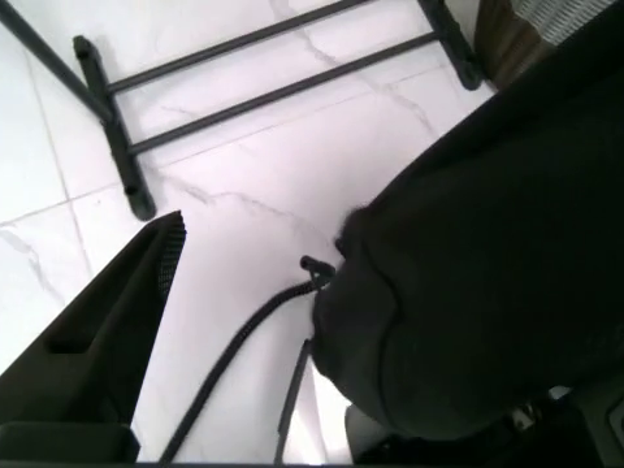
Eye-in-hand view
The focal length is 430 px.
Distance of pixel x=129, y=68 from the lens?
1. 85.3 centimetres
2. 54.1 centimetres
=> 1
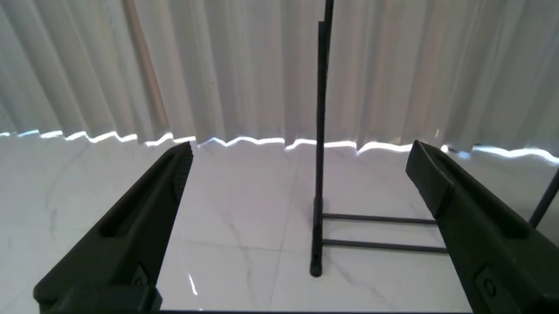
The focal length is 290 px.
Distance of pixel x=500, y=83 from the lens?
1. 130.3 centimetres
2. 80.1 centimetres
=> 1
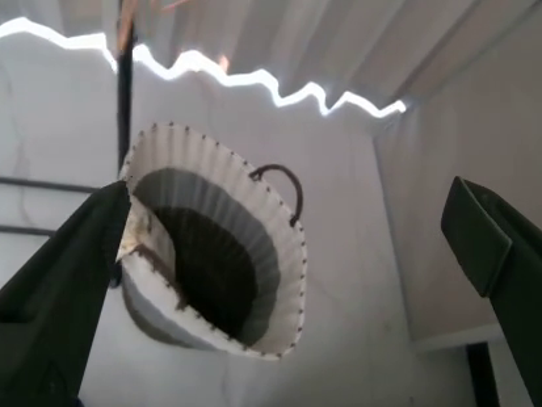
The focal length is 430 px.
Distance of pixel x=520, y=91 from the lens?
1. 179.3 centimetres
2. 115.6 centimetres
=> 2
